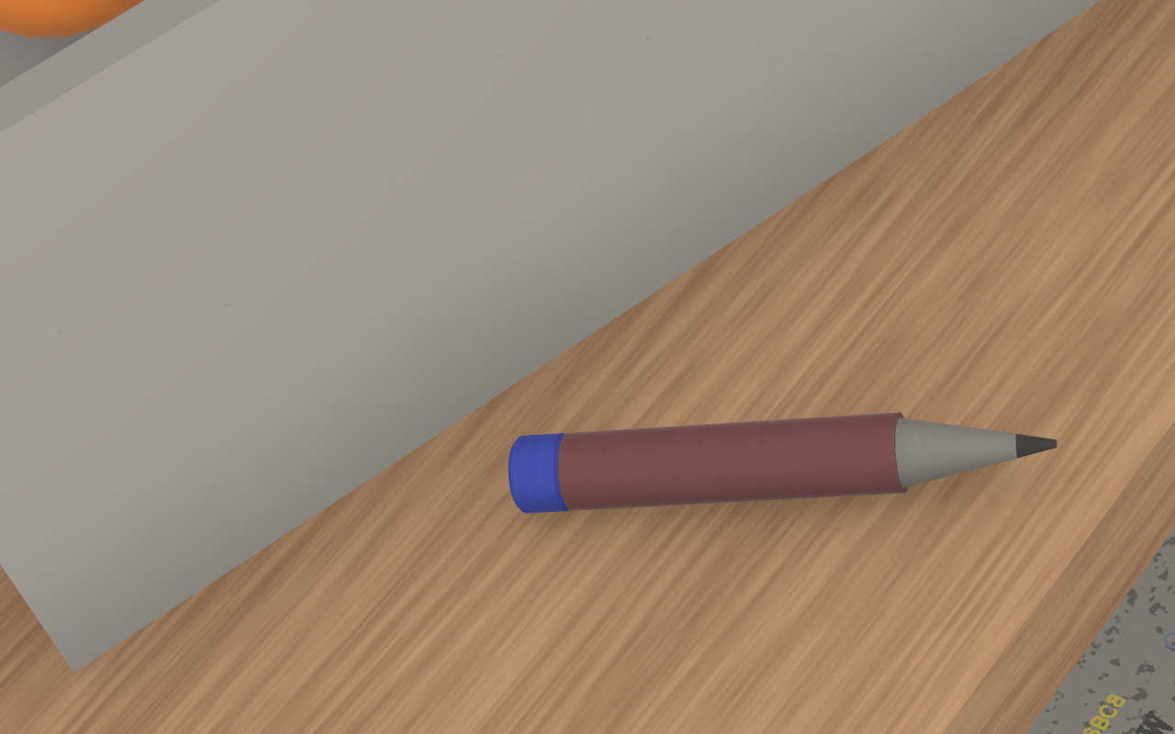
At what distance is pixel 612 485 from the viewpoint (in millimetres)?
532

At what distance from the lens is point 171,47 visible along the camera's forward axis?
19.11 inches

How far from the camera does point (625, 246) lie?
1.867 ft

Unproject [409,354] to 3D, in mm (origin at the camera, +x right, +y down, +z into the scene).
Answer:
(-35, -2, 554)

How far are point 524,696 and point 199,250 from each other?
0.337ft

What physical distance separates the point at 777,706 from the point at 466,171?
0.120 metres

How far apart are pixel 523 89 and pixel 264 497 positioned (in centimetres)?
9.8

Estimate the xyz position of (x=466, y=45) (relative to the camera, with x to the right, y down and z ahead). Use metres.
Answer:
(-0.023, -0.060, 0.519)

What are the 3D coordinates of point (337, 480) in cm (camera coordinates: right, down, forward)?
(-5.1, 2.3, 56.2)

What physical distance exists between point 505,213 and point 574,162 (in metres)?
0.017

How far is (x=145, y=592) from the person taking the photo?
1.808 feet

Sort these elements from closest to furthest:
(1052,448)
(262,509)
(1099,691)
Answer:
1. (1052,448)
2. (262,509)
3. (1099,691)

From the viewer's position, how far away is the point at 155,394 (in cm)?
52.5

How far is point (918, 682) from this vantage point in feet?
1.627

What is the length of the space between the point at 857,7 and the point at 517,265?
0.088 meters

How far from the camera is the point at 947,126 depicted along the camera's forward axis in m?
0.591

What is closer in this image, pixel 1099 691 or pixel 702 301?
pixel 702 301

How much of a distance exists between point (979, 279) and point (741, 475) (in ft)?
0.234

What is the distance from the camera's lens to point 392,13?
506 millimetres

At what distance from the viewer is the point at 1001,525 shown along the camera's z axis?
515mm

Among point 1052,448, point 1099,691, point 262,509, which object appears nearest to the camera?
point 1052,448

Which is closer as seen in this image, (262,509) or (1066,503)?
(1066,503)

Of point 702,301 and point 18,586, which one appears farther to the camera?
point 702,301
